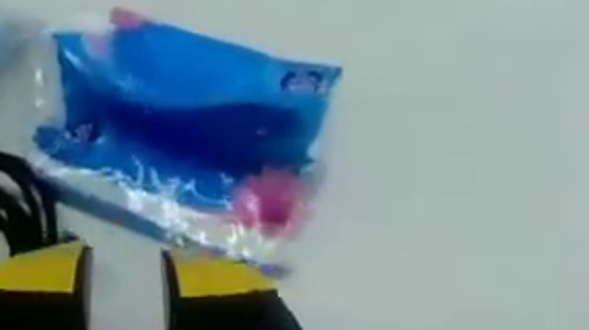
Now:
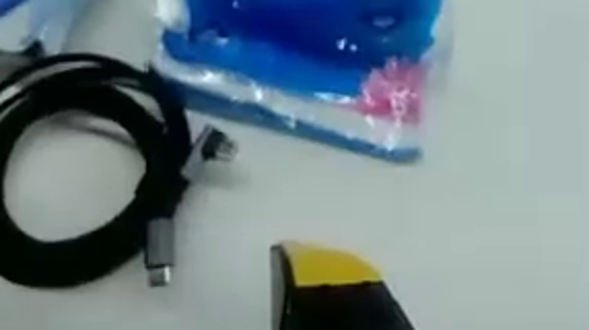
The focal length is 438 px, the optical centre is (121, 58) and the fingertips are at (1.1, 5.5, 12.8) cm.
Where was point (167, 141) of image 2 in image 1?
[37, 237]
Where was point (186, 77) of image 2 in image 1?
[58, 174]
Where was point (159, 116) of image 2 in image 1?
[31, 212]
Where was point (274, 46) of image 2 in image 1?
[150, 146]
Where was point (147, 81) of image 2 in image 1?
[22, 175]
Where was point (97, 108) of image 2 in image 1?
out of view
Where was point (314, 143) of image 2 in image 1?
[180, 249]
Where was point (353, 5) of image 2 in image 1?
[230, 114]
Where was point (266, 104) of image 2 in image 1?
[136, 208]
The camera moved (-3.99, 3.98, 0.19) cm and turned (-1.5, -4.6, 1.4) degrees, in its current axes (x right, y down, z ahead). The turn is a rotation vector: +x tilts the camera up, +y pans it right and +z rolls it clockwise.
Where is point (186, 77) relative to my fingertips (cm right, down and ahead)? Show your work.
Match in image 1: (58, 174)
Lens distortion: small
Without the rotation = (58, 174) rotated by (1.5, 4.6, -1.4) degrees = (97, 162)
Shift in x = 97 - 186 = -89 px
Pixels from centre = 97 - 121 = -24 px
Depth = (focal length · move right - pixels from centre · move ahead) / shift = (438 · (-3.99) - (-24) · 0.19) / (-89) = (-1747.62 - (-4.56)) / (-89) = -1743.06 / (-89) = 19.6 cm
Right of the camera = (x - centre x) · depth / focal length = (186 - 121) · 19.6 / 438 = 2.9 cm
Down from the camera = (y - centre y) · depth / focal length = (77 - 58) · 19.6 / 438 = 0.9 cm
Offset = (right, down, depth) - fingertips = (2.9, 0.9, 19.6) - (1.1, 5.5, 12.8) = (1.8, -4.6, 6.8) cm
Between the fingers? no
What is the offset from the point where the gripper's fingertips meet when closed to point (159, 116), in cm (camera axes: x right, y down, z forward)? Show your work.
Match in image 1: (31, 212)
Lens distortion: small
Without the rotation = (31, 212) rotated by (1.5, 4.6, -1.4) degrees = (71, 199)
Shift in x = 71 - 159 = -88 px
Pixels from centre = 71 - 121 = -50 px
Depth = (focal length · move right - pixels from centre · move ahead) / shift = (438 · (-3.99) - (-50) · 0.19) / (-88) = (-1747.62 - (-9.5)) / (-88) = -1738.12 / (-88) = 19.8 cm
Right of the camera = (x - centre x) · depth / focal length = (159 - 121) · 19.8 / 438 = 1.7 cm
Down from the camera = (y - centre y) · depth / focal length = (116 - 58) · 19.8 / 438 = 2.6 cm
Offset = (right, down, depth) - fingertips = (1.7, 2.6, 19.8) - (1.1, 5.5, 12.8) = (0.6, -2.9, 7.0) cm
Between the fingers? no
